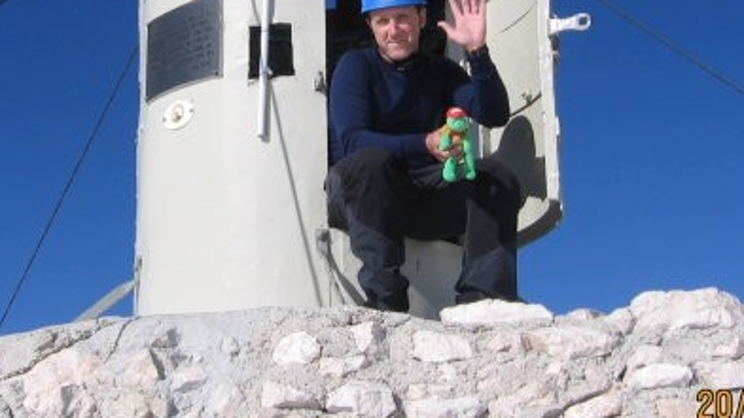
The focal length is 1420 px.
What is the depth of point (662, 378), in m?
4.941
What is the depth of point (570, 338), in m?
5.166
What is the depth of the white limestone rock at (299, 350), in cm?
525.8
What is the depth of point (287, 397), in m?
5.023
